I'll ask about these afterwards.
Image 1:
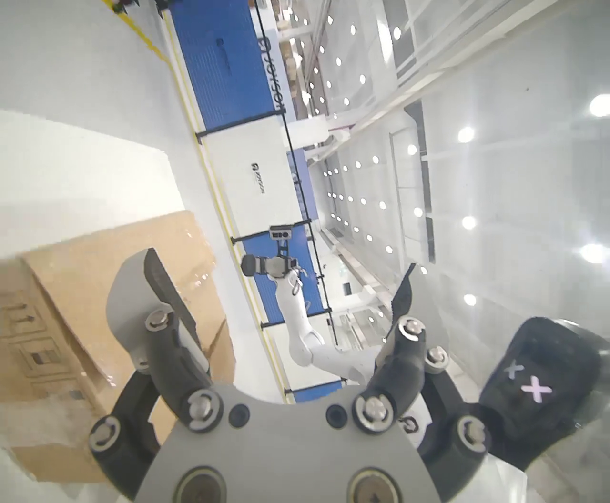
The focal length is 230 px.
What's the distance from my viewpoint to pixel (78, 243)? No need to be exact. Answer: Around 0.2 m
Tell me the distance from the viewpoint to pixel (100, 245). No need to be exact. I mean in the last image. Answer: Around 0.2 m
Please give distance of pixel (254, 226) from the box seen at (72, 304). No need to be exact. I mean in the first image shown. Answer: Around 3.0 m
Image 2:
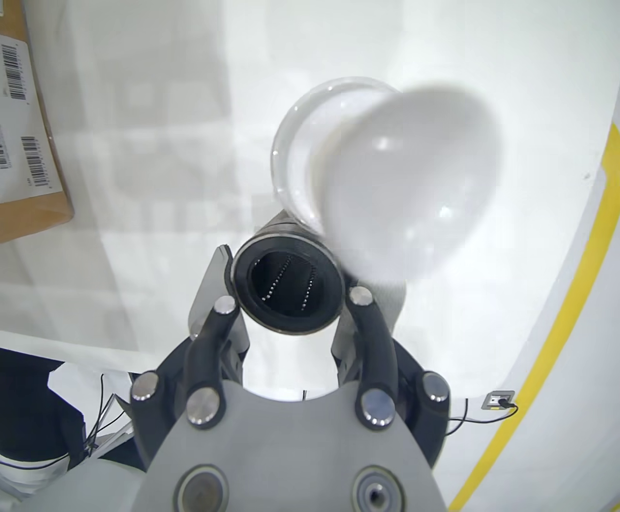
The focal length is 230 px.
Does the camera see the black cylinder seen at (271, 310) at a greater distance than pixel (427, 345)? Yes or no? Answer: No
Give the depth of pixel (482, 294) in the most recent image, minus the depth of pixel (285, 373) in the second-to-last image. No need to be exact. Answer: -3.7 m
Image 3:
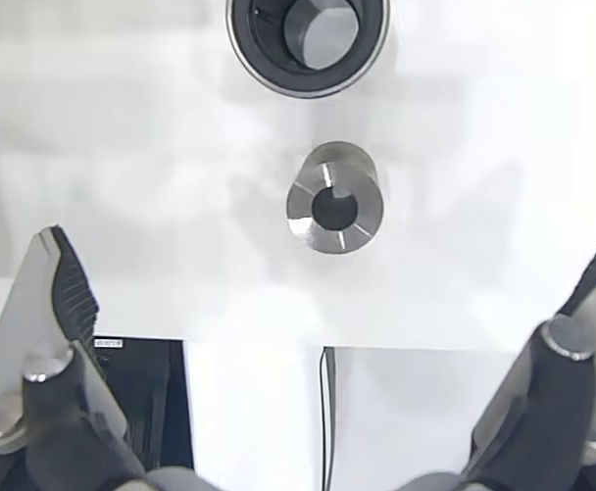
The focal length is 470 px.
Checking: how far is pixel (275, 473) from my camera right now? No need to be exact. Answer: Around 0.6 m
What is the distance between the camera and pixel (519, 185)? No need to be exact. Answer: Around 0.2 m
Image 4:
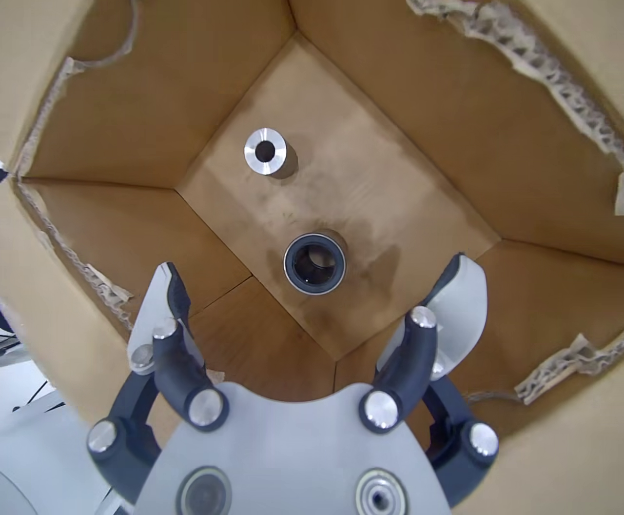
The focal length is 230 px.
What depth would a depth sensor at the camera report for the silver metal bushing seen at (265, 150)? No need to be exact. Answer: Around 0.2 m
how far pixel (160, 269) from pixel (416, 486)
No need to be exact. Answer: Around 0.1 m
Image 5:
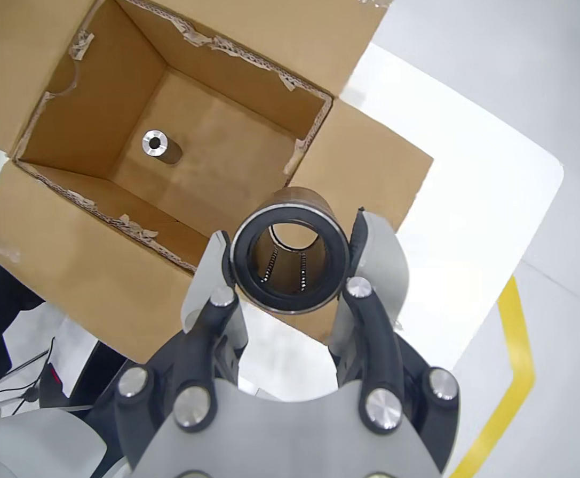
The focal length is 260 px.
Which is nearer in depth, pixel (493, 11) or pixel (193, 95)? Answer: Pixel (193, 95)
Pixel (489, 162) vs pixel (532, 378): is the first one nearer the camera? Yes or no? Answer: Yes
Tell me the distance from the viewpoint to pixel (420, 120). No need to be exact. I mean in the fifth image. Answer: Around 0.4 m
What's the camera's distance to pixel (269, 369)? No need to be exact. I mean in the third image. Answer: Around 0.6 m
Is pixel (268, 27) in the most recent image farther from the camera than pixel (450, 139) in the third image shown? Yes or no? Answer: Yes
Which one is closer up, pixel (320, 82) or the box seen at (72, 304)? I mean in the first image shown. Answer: The box seen at (72, 304)
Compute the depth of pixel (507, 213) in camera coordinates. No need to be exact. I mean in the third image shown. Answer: Around 0.2 m
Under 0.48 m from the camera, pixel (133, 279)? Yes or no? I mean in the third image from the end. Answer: Yes
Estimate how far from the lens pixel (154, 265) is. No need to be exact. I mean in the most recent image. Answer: Around 0.3 m
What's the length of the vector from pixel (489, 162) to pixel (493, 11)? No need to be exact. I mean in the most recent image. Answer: Around 1.2 m
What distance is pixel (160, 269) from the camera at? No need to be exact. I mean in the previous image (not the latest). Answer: Around 0.1 m
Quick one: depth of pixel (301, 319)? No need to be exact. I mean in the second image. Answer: Around 0.1 m
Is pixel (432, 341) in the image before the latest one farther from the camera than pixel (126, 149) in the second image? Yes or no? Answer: No
